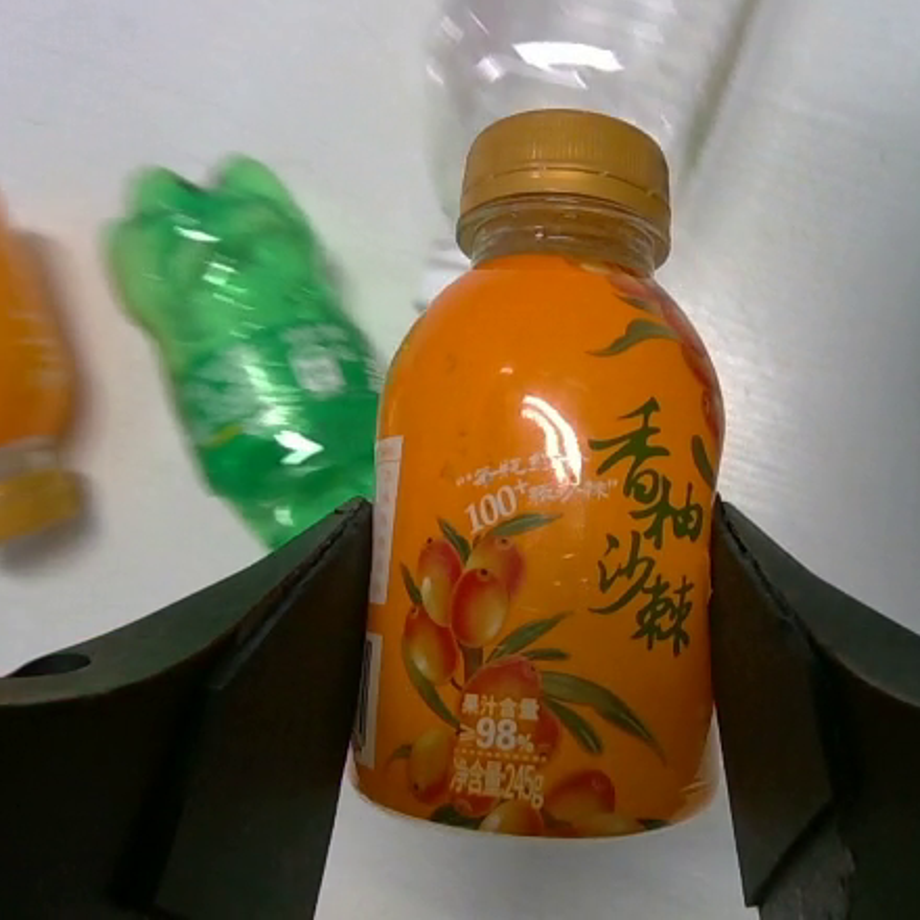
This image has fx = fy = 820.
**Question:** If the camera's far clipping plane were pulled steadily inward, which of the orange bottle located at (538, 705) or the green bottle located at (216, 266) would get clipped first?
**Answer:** the green bottle

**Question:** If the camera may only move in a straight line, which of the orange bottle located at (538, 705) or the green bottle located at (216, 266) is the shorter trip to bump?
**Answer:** the orange bottle

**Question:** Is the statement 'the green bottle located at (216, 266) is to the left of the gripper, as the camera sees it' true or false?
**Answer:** true

